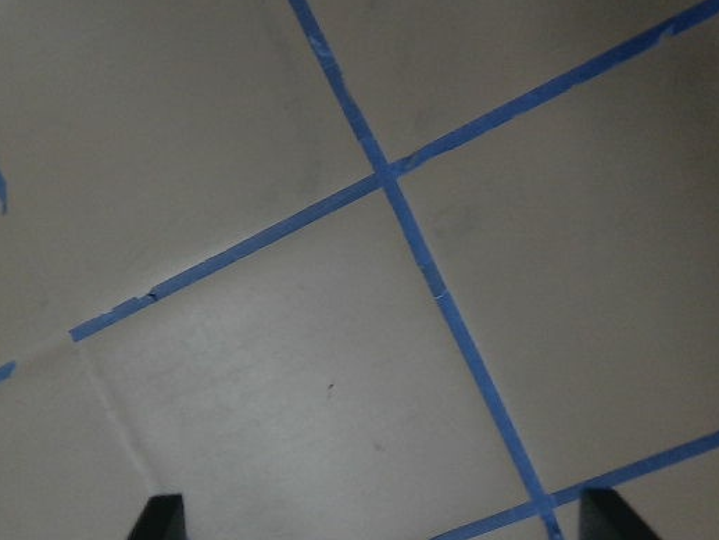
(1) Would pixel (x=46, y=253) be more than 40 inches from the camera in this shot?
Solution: nope
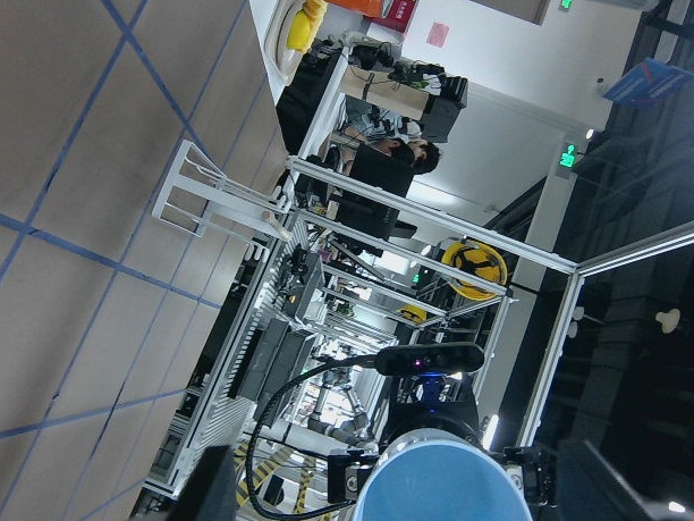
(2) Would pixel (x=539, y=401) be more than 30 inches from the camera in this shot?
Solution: yep
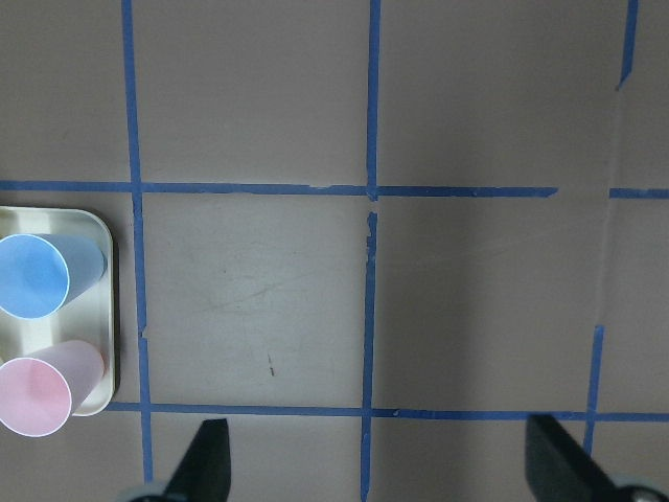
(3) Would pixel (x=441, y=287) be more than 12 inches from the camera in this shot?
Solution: yep
